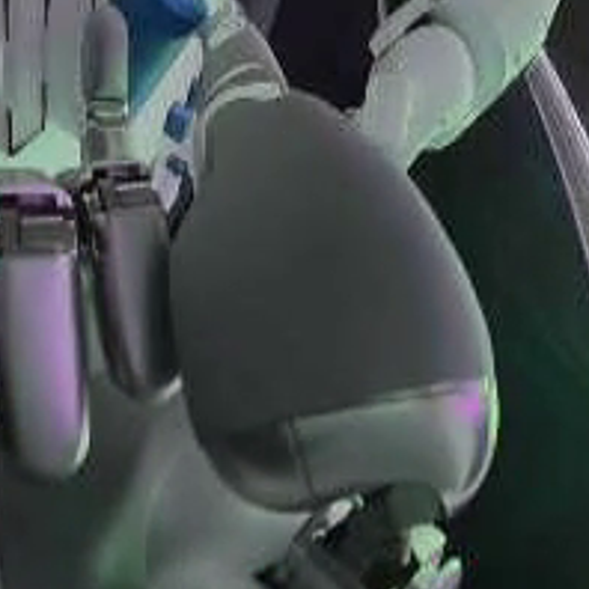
**Question:** the camera and the point at [513, 343] less than 96 centimeters apart?
[1] Yes [2] No
**Answer:** [2] No

**Question:** Camera distance of the point at [25, 22]?
[1] 12 centimeters [2] 8 centimeters
**Answer:** [2] 8 centimeters

**Question:** how far apart the point at [513, 343] and the point at [25, 22]
[1] 351 centimeters [2] 747 centimeters [3] 165 centimeters
**Answer:** [3] 165 centimeters

**Question:** what depth is the point at [533, 227] at
[1] 86 centimeters [2] 125 centimeters [3] 59 centimeters [4] 183 centimeters
**Answer:** [4] 183 centimeters

**Question:** camera to the point at [447, 182] distance pls
[1] 164 centimeters [2] 115 centimeters
**Answer:** [1] 164 centimeters

**Question:** Is the point at [480, 150] set back farther from the camera than the point at [507, 43]?
[1] No [2] Yes
**Answer:** [2] Yes

**Question:** what's the real distance the point at [533, 227] to the point at [480, 150]
[1] 83 centimeters [2] 40 centimeters [3] 9 centimeters [4] 19 centimeters
**Answer:** [2] 40 centimeters

**Question:** Let me know the depth of the point at [516, 22].
[1] 143 centimeters [2] 32 centimeters [3] 67 centimeters
**Answer:** [2] 32 centimeters

